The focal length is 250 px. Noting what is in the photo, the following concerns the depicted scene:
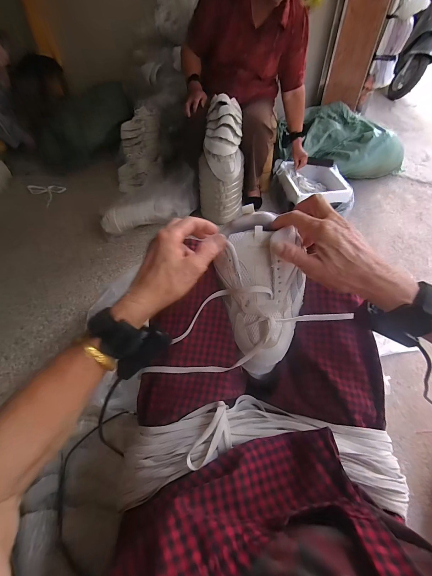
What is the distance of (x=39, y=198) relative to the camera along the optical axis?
146.9 cm

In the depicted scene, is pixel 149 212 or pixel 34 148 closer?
pixel 149 212

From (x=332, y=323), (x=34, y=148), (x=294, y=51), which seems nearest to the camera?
(x=332, y=323)

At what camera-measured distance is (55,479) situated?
1.615ft

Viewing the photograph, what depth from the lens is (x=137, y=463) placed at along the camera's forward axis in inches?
12.63

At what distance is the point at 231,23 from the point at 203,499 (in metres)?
1.42

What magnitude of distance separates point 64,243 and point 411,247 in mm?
1652

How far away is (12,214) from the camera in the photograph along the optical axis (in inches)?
52.99

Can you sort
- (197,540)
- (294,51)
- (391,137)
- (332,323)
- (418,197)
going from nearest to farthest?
(197,540)
(332,323)
(294,51)
(391,137)
(418,197)

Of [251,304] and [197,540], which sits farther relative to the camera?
[251,304]

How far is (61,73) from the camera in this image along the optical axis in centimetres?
179.2

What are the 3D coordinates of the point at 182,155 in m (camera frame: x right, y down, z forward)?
(-0.219, -0.866, 1.642)

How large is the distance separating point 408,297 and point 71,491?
2.111 feet

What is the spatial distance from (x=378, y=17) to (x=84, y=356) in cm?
207.1

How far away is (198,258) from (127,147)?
149.0cm

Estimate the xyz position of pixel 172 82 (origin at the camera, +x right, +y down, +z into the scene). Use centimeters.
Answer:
(-26.0, -122.0, 149.1)

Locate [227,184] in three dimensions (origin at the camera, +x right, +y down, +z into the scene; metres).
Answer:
(0.049, -0.452, 1.103)

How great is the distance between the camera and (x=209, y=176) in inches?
42.68

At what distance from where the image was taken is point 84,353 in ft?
0.79

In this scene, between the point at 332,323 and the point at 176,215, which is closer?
the point at 332,323

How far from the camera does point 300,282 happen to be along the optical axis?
1.215 ft

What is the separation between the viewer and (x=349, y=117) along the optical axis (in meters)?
1.36

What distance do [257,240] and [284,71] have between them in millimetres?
1126
